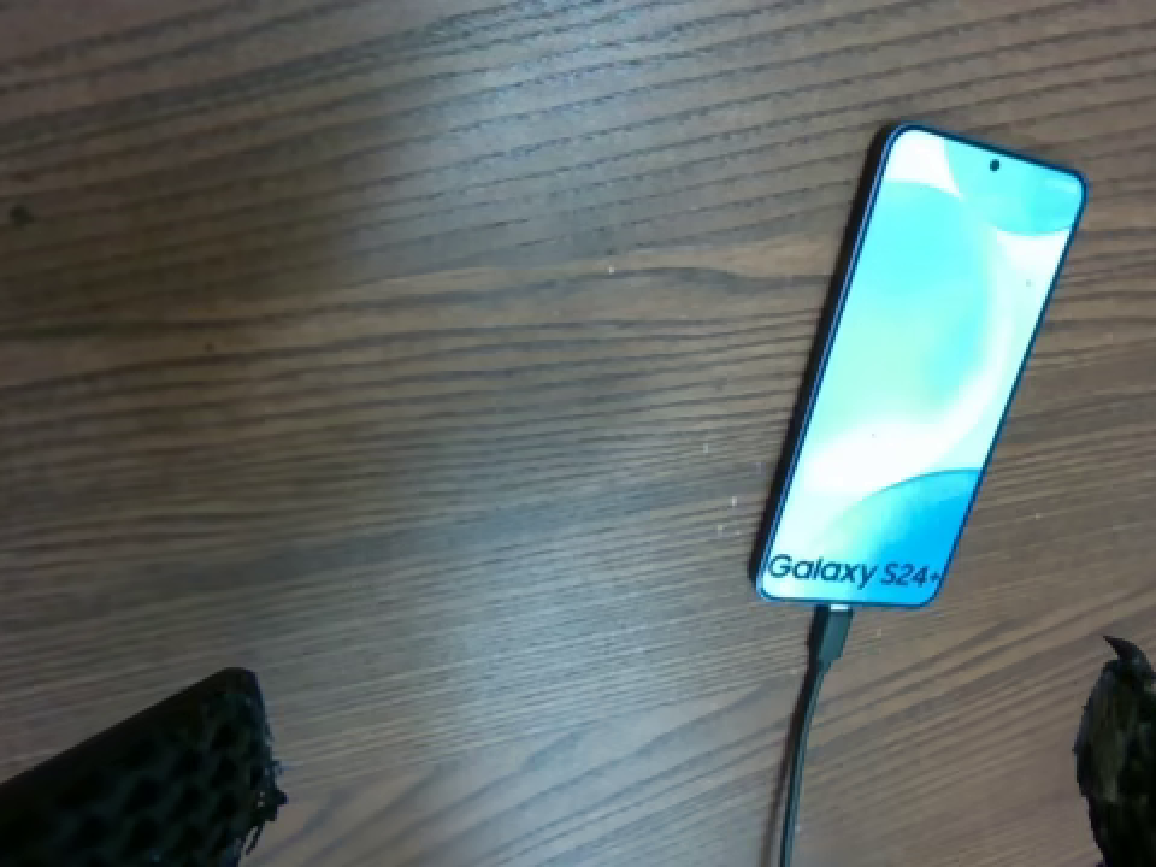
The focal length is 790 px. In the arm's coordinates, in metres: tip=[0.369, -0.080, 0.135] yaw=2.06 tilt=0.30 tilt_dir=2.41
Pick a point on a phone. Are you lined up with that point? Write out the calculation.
Phone: at (969, 213)
Where the gripper would land: (510, 384)
Gap right in the image: about 0.139 m
Gap up in the image: about 0.046 m
Image right, in the arm's axes = (cos(yaw), sin(yaw)) = (cos(2.06), sin(2.06)) = (-0.470, 0.883)
Image up, in the arm's axes = (-sin(yaw), cos(yaw)) = (-0.883, -0.470)
Move = gap right * image right + gap up * image up = 0.139 * (-0.470, 0.883) + 0.046 * (-0.883, -0.470) = (-0.106, 0.101) m
Target = tip + move = (0.369, -0.080) + (-0.106, 0.101) = (0.263, 0.021) m
Length of the move = sqrt((-0.106)^2 + 0.101^2) = 0.146 m
Lined up (within 0.02 m)? 0.146 >= 0.02, so no
